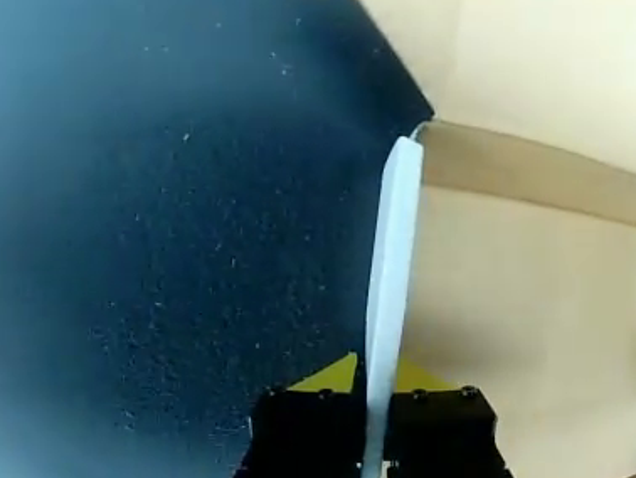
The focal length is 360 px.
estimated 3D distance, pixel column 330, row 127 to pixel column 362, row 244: 4 cm.
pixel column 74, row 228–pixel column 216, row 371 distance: 7 cm.
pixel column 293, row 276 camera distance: 11 cm.
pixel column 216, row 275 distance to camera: 11 cm.
